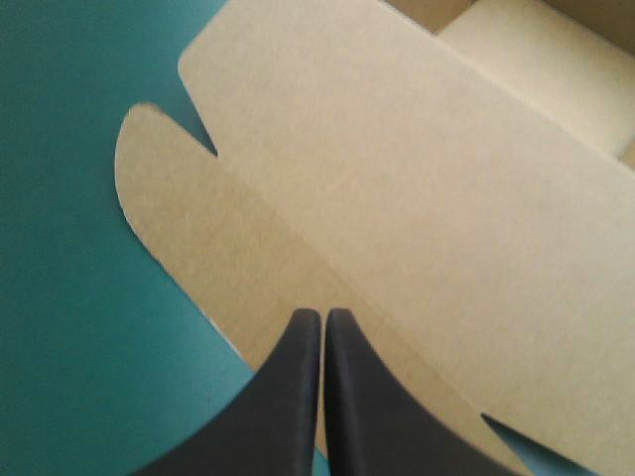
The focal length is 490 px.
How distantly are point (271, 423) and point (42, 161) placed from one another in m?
0.446

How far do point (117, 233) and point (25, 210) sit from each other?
0.086 meters

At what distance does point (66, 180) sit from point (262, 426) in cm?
42.2

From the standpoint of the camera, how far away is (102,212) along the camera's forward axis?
41.8 centimetres

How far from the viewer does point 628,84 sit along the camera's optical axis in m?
0.454

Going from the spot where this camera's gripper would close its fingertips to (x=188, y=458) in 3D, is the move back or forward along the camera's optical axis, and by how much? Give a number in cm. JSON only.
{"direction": "back", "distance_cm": 6.1}

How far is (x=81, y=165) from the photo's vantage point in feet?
1.434

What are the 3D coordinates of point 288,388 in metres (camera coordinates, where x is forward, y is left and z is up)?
(0.082, 0.005, -0.029)

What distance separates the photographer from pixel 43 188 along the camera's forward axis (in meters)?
0.430

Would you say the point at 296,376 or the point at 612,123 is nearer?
the point at 296,376

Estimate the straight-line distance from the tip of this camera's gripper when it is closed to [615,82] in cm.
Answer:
45.8

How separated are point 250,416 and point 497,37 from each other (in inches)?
19.41

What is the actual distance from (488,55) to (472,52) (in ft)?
0.049

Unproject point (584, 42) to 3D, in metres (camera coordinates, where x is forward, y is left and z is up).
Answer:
(0.475, -0.257, 0.166)

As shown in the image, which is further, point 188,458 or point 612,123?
point 612,123

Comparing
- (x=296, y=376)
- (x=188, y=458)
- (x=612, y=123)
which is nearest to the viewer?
(x=188, y=458)

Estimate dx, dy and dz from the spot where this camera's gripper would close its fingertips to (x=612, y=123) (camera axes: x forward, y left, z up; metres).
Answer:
(0.317, -0.261, 0.113)

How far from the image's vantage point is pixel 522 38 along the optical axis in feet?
1.575

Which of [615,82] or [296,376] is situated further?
[615,82]

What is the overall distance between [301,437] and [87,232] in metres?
0.392

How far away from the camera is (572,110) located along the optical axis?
446 millimetres

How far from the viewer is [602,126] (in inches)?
17.26

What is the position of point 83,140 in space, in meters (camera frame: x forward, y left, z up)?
(0.446, 0.210, 0.068)

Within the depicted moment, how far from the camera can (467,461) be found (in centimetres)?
6.2

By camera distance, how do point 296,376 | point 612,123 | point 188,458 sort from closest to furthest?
point 188,458 → point 296,376 → point 612,123

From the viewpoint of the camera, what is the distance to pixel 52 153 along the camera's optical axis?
443 millimetres
